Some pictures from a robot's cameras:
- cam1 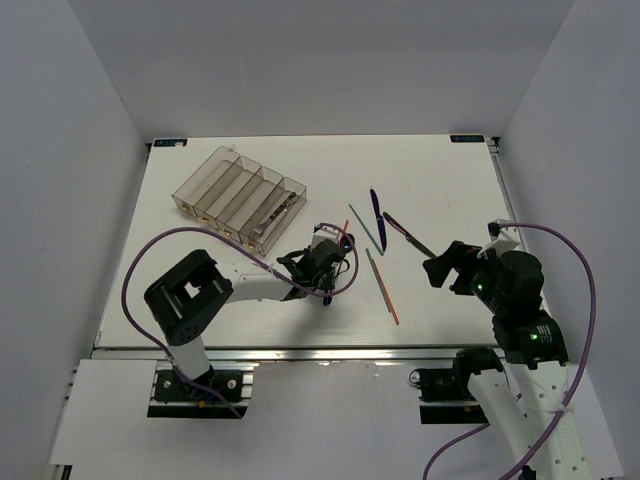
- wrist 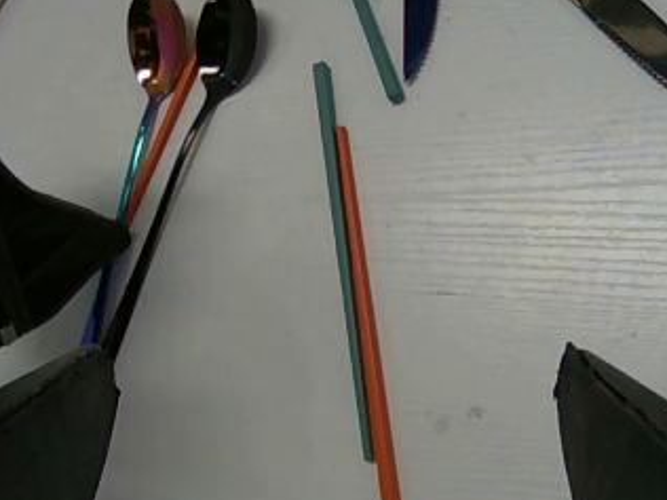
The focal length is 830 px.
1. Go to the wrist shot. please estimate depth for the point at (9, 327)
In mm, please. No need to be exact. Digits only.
357
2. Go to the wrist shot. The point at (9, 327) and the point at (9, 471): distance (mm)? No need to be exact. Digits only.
268
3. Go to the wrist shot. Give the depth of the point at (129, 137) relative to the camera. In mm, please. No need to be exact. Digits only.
450
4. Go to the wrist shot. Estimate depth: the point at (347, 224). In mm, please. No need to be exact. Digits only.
377
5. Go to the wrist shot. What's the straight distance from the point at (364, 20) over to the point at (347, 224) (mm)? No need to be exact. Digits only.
99
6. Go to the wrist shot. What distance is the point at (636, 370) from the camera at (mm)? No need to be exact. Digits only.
310
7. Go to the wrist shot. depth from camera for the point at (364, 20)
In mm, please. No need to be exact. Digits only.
395
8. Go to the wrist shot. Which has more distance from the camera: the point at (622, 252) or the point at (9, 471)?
point at (622, 252)
